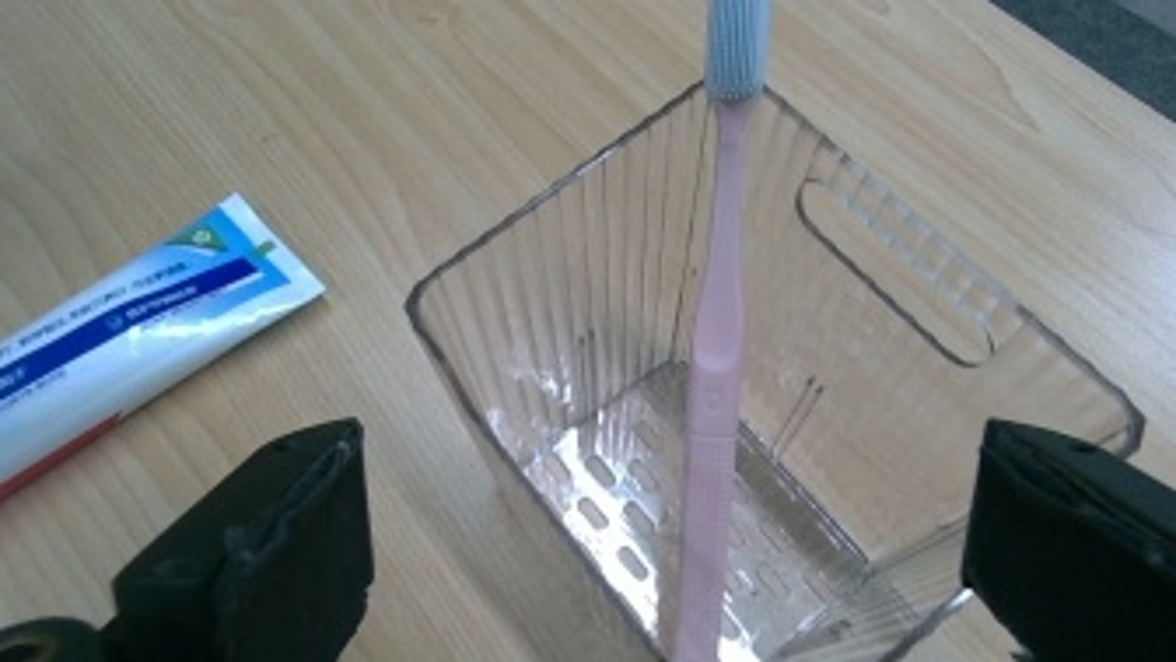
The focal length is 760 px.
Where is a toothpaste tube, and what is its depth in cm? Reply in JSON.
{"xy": [43, 390], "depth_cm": 23.5}
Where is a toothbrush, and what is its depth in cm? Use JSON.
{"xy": [712, 443], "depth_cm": 18.3}
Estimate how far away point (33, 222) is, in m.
0.295
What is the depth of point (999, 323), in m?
0.146
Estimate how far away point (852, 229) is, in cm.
16.8
